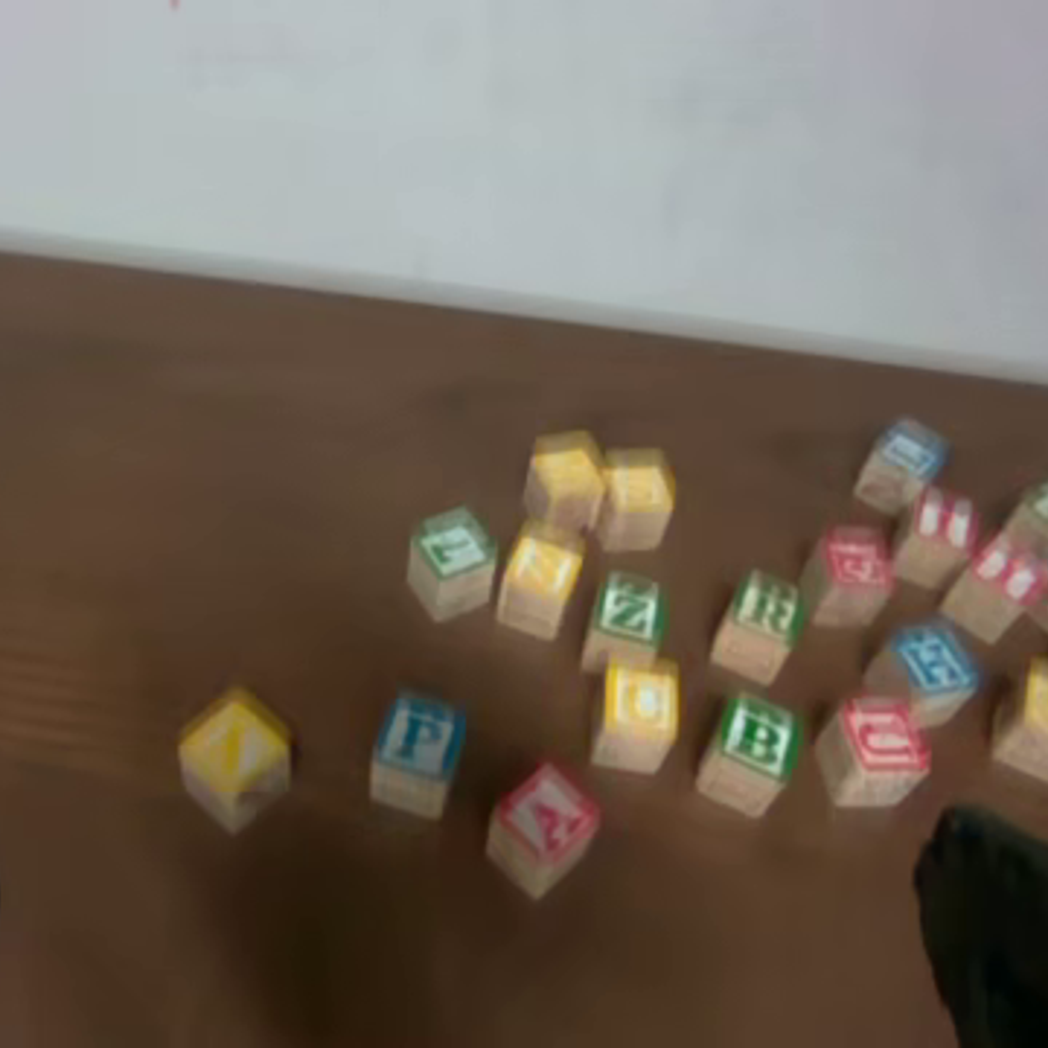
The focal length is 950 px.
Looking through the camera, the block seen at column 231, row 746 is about 35.5 cm away.
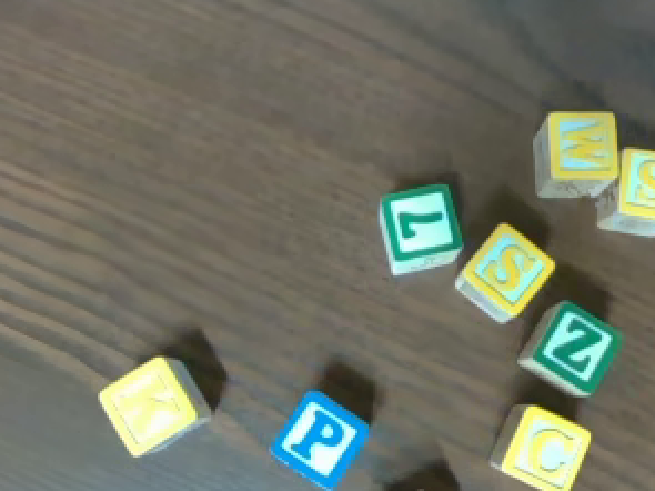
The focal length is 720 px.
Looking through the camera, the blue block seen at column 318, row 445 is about 29.1 cm away.
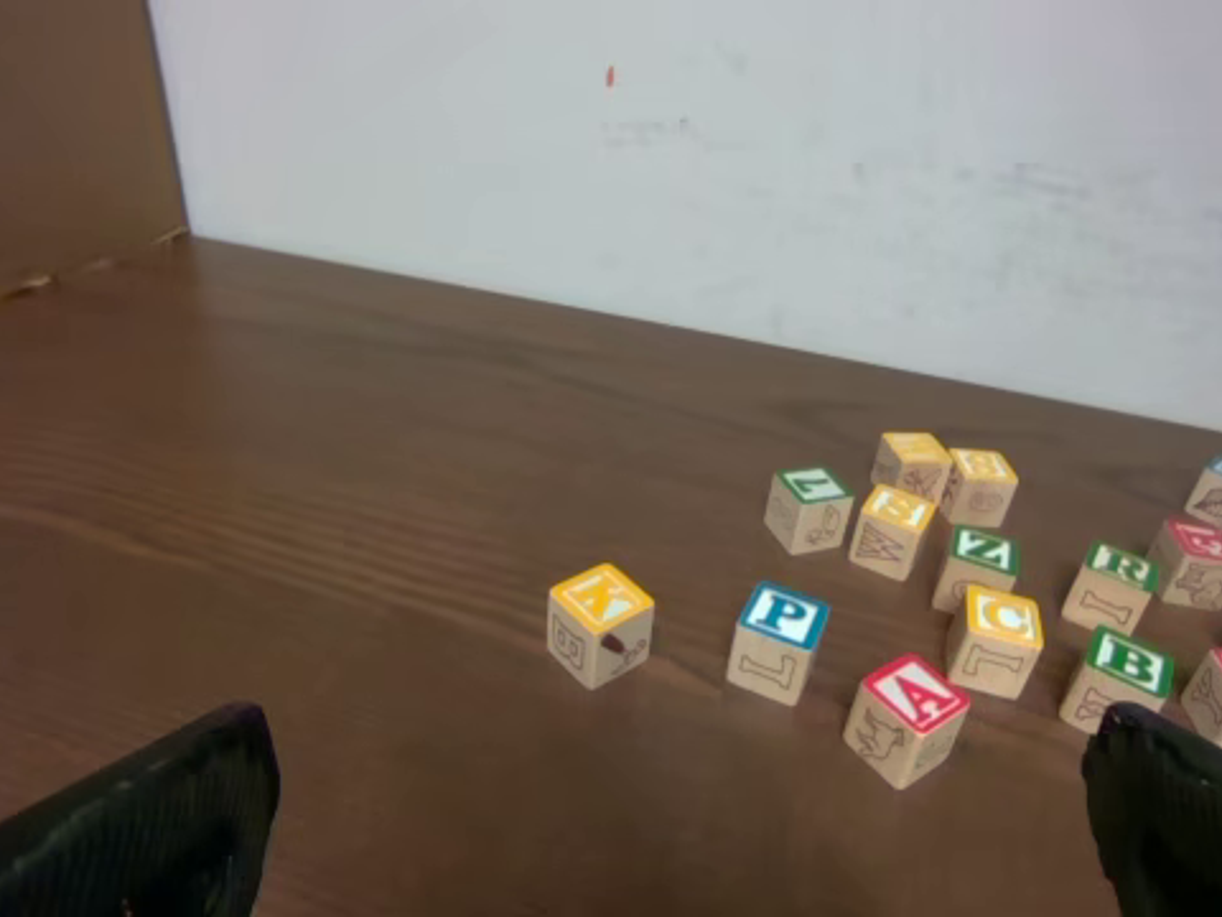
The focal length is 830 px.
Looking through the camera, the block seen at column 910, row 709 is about 28.7 cm away.
